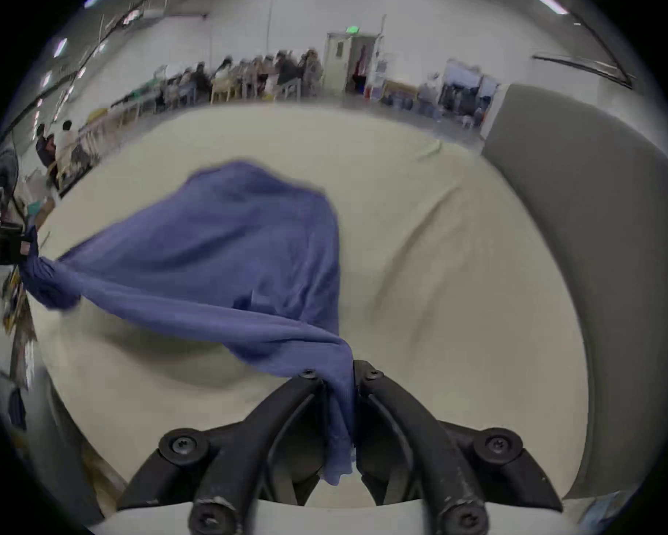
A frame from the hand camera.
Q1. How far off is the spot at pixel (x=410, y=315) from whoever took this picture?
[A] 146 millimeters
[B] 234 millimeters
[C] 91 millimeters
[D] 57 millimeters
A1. [B] 234 millimeters

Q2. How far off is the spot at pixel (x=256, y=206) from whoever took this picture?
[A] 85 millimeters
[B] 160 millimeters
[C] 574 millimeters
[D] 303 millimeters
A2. [D] 303 millimeters

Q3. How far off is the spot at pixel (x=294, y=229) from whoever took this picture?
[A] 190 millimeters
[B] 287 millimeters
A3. [B] 287 millimeters

